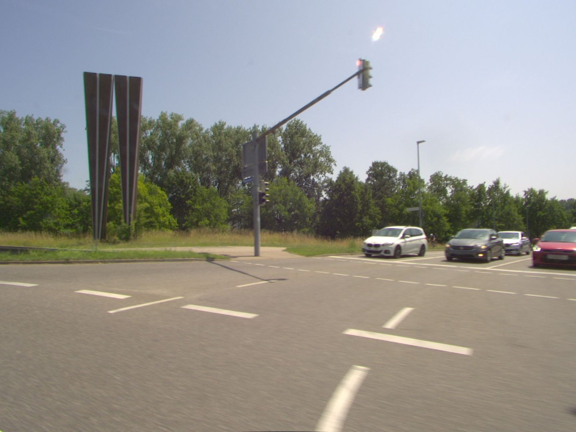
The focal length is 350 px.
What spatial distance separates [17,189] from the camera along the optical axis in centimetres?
5427

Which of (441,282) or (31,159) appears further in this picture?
(31,159)

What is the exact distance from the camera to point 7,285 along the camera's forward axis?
8.02 metres

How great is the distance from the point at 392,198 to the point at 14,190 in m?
68.3

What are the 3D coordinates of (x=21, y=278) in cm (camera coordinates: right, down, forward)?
(-695, 155, 907)

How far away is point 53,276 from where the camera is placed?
9263 mm

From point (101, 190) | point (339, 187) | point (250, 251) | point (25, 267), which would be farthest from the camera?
point (339, 187)

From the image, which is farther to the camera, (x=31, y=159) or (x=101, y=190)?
(x=31, y=159)

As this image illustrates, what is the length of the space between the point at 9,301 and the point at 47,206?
57197 mm

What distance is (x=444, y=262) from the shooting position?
612 inches

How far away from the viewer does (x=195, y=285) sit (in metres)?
8.19

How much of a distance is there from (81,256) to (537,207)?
299 feet

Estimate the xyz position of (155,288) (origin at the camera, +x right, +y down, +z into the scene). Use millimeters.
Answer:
(-2932, 1545, 7725)

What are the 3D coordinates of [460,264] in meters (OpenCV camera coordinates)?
(7.15, 1.93, 14.76)

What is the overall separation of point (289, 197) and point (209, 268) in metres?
52.2

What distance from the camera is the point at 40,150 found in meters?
62.3

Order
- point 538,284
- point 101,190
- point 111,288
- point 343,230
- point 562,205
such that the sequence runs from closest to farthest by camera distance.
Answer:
point 111,288
point 538,284
point 101,190
point 343,230
point 562,205

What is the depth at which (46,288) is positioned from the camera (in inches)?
304

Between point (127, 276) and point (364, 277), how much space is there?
652 cm

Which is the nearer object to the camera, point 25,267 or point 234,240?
point 25,267

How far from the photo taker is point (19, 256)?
12174 millimetres

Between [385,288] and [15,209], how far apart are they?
2822 inches

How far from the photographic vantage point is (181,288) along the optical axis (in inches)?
309
